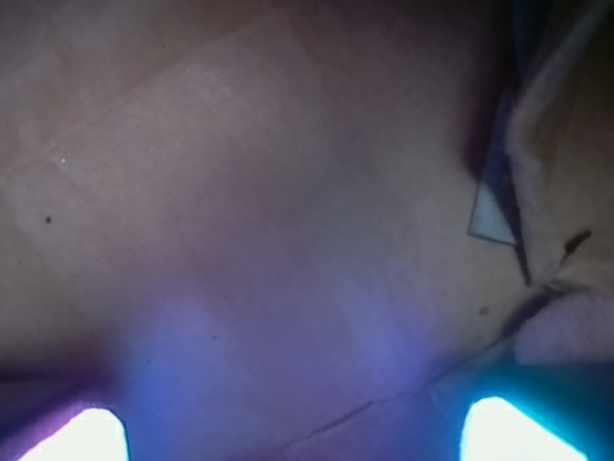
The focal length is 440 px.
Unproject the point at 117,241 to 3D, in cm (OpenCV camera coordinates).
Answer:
(-2.8, 0.2, 6.2)

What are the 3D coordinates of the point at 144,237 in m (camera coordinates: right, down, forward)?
(-0.024, 0.001, 0.063)

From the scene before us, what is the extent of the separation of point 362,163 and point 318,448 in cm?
4.5

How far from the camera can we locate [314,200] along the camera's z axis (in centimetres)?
6.5

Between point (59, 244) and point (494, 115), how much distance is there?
6.8cm

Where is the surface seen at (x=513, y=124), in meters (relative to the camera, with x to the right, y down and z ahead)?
(0.030, -0.015, 0.065)

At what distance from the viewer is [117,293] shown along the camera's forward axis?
63 millimetres

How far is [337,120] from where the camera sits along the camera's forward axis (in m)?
0.065

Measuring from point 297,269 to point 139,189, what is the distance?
0.086 ft

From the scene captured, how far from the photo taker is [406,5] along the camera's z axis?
6.5 cm

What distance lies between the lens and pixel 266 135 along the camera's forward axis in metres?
0.064

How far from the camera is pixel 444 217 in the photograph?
6.8cm

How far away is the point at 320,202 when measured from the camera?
6.5cm

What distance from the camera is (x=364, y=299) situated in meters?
0.067

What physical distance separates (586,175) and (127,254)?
0.071 meters

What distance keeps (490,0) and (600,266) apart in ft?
0.147

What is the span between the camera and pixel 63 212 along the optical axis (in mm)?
61

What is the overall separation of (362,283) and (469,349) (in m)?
0.021
